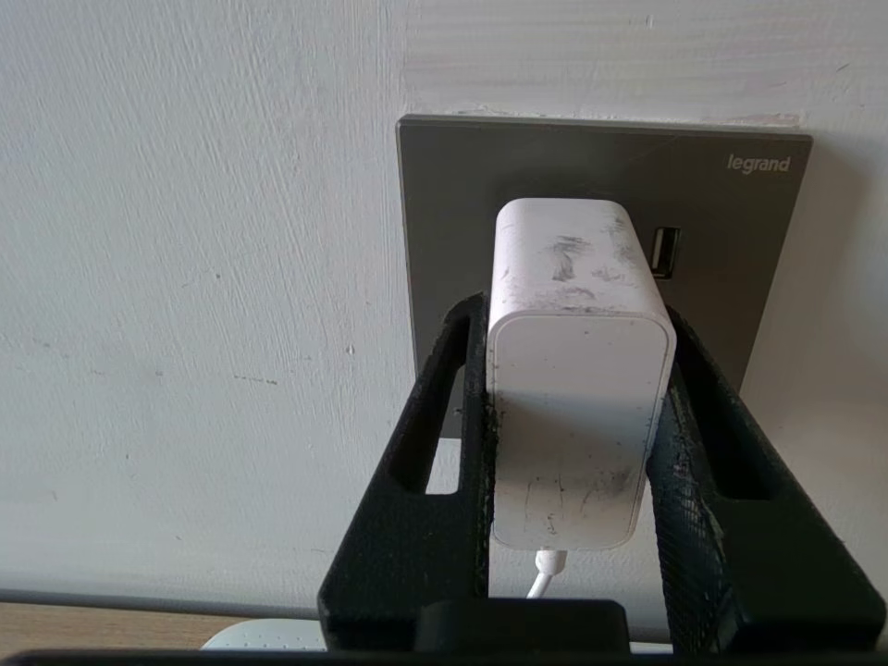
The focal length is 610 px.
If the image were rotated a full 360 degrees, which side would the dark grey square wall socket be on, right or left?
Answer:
Right.
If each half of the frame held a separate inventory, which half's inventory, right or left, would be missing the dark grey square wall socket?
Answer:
Left.
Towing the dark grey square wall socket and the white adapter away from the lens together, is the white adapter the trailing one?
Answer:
Yes.
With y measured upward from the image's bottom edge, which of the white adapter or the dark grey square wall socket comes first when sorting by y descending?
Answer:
The dark grey square wall socket.
